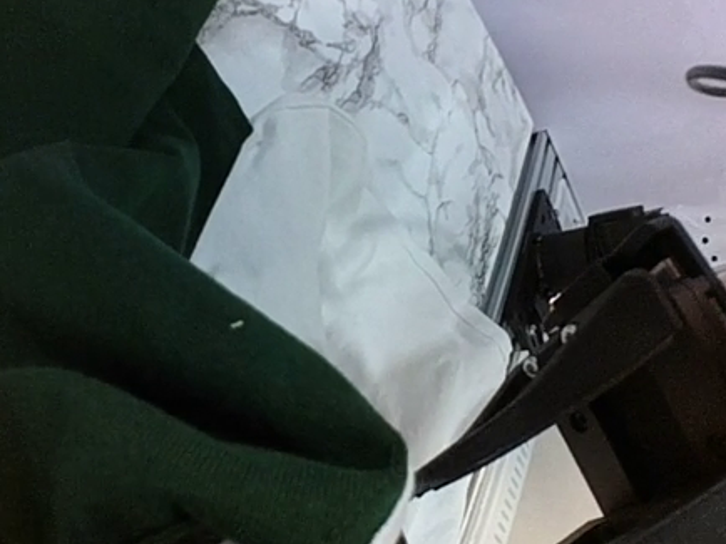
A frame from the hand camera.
the depth at pixel <352, 109>?

In this image, the depth of pixel <352, 109> is roughly 13.5 inches.

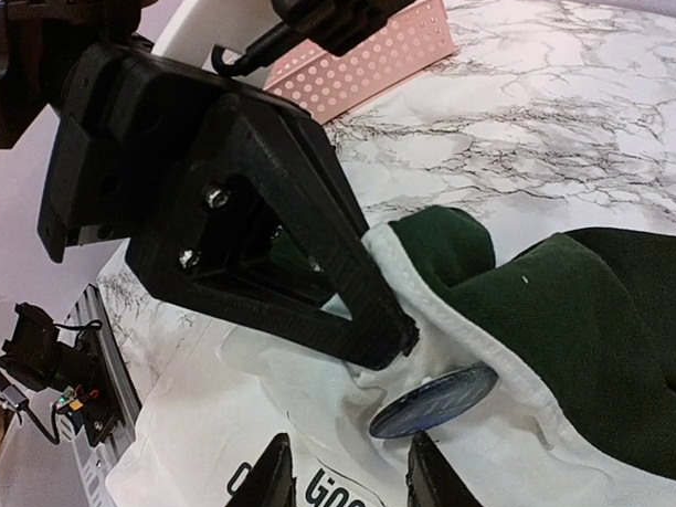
the depth at pixel <595, 164>?

In this image, the depth of pixel <595, 164> is roughly 9.4 inches.

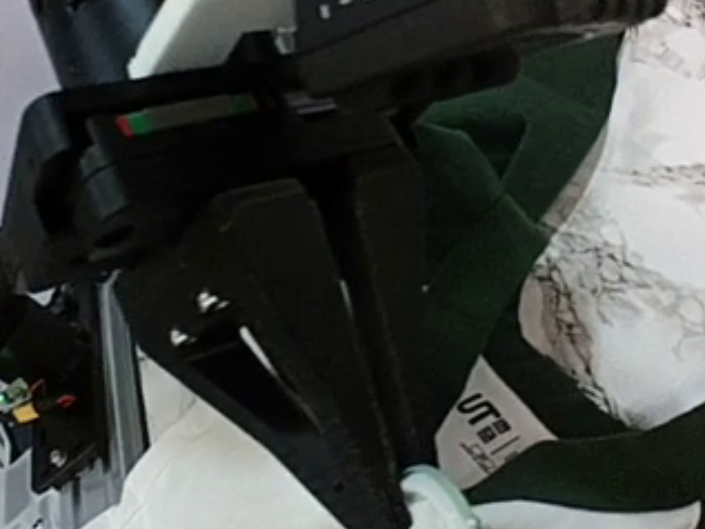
the depth at pixel <499, 54>?

In this image, the depth of pixel <499, 54> is roughly 4.5 inches.

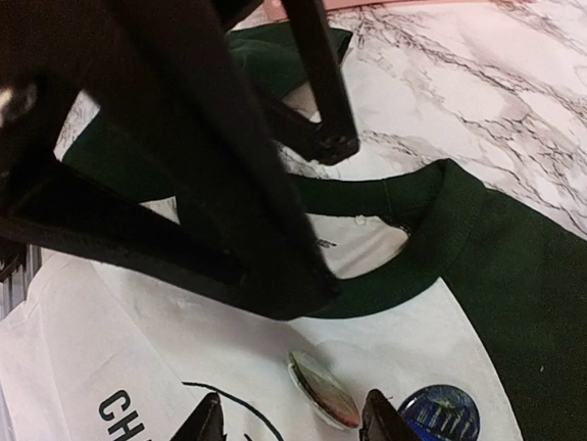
the depth at pixel <323, 396>?

In this image, the depth of pixel <323, 396> is roughly 4.8 inches.

